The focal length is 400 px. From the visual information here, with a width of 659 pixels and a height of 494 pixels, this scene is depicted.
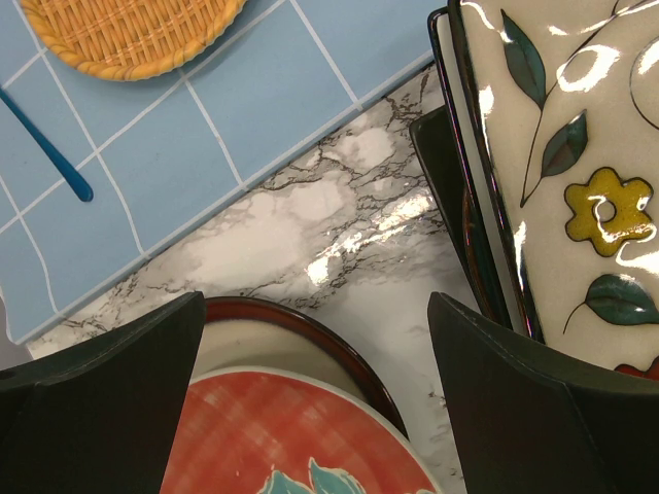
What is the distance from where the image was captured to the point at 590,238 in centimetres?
15.8

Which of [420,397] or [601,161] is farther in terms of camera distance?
[420,397]

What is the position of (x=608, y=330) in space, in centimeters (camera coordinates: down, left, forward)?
(3.1, -11.0, 15.9)

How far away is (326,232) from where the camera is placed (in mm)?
240

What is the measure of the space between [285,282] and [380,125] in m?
0.108

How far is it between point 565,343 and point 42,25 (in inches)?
13.52

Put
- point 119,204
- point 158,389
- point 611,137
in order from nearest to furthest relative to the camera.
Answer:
point 158,389
point 611,137
point 119,204

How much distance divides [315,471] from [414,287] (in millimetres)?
115

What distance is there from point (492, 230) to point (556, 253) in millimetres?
26

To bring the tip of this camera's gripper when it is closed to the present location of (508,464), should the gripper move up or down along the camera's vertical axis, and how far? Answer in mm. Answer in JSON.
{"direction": "down", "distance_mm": 26}

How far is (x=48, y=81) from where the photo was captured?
11.03 inches

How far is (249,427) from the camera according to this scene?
0.753 feet

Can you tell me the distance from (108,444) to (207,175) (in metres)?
0.191

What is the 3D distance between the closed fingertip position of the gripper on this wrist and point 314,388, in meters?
0.078

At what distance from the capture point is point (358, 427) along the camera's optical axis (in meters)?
0.204

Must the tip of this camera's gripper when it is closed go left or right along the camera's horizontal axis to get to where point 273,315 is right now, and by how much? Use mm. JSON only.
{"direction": "left", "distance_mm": 27}

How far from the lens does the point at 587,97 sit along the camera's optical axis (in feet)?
0.508

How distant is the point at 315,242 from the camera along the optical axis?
242 mm

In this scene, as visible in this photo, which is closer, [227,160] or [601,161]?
[601,161]

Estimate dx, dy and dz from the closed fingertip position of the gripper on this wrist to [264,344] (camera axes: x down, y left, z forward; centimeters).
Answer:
(3.7, 3.5, 9.3)

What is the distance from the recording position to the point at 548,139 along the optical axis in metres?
0.157

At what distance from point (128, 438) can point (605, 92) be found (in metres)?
0.196

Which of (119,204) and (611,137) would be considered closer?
(611,137)

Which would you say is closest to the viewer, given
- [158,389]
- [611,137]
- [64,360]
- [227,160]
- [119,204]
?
[64,360]

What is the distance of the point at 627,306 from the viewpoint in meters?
0.158

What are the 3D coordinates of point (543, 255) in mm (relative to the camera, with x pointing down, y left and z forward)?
(1, -84, 159)

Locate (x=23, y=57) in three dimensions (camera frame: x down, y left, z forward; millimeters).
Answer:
(-139, 220, 284)
